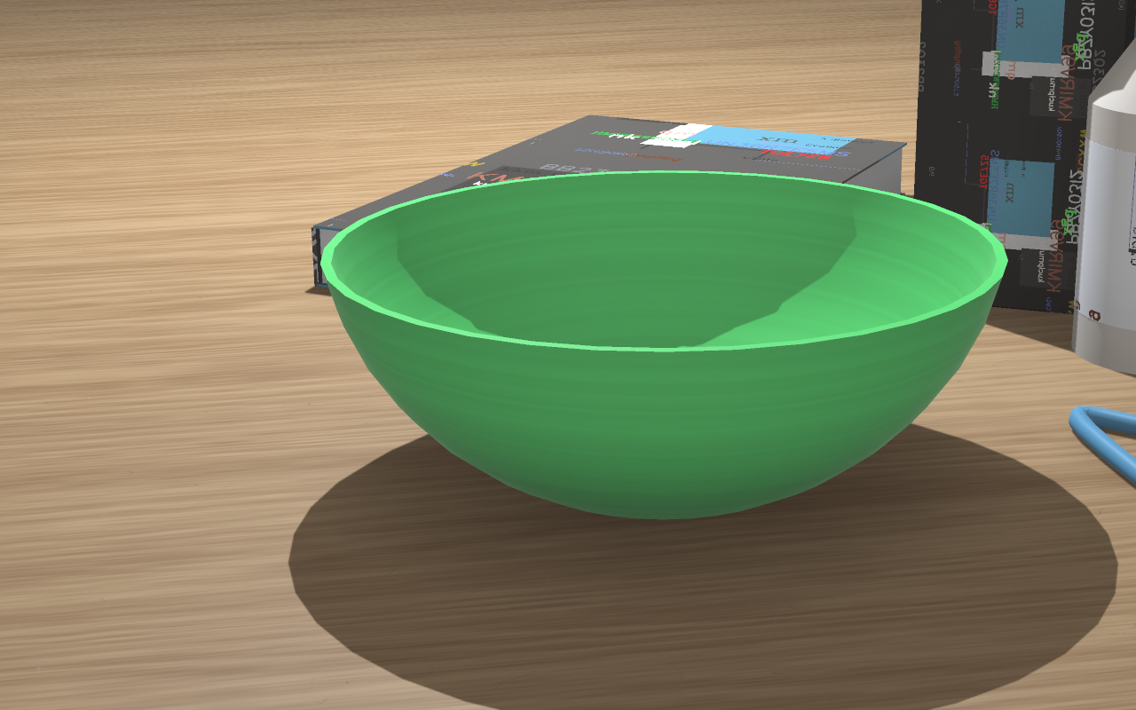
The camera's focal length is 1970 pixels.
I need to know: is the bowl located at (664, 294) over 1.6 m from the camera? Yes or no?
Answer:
no
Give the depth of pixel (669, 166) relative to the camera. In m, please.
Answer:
0.846
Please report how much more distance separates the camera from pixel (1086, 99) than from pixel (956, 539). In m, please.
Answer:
0.165
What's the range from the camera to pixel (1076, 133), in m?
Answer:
0.696
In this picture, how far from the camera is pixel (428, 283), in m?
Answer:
0.614
